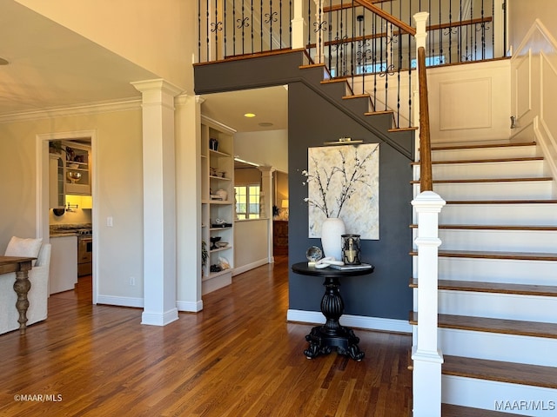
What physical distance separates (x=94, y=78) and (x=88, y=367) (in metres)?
2.77

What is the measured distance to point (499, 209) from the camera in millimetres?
2932

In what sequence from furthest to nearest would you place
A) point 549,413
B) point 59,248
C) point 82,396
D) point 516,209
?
1. point 59,248
2. point 516,209
3. point 82,396
4. point 549,413

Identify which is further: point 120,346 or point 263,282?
point 263,282

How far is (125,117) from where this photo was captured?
458cm

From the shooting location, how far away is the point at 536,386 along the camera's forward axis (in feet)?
6.13

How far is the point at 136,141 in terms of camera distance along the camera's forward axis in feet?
15.0

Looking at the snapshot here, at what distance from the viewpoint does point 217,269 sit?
5656 mm

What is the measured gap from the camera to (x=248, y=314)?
4.21m

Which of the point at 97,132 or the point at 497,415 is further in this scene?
the point at 97,132

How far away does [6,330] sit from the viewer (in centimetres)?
353

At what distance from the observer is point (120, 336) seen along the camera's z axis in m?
3.49

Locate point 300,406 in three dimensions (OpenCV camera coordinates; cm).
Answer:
(14, 123, 225)

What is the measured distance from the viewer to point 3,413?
7.12 ft

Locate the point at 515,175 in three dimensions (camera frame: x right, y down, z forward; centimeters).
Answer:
(221, -31, 335)

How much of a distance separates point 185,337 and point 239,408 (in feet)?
4.59

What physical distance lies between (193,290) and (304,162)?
201cm

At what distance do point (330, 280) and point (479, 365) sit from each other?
1.37 meters

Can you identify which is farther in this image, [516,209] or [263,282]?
[263,282]

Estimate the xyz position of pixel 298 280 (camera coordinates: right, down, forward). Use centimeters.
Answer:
(21, 77, 387)

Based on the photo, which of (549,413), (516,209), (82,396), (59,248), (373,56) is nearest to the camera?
(549,413)

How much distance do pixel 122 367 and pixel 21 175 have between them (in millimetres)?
3772

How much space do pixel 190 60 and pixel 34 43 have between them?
1645mm
